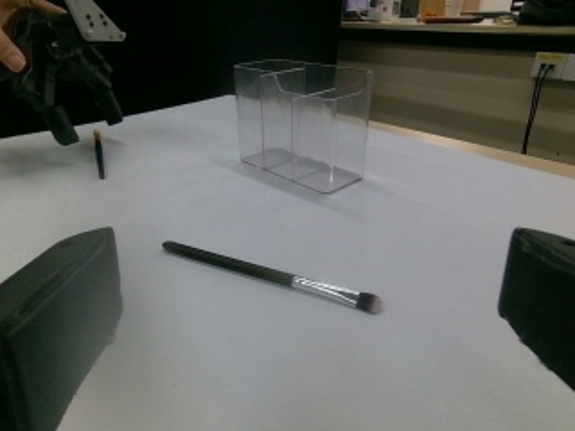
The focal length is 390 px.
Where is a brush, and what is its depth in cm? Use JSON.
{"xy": [363, 300], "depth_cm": 22.0}
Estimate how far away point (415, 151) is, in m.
0.440
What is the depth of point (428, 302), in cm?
22.3
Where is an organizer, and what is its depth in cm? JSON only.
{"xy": [302, 101], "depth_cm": 32.9}
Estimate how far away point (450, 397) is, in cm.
16.9
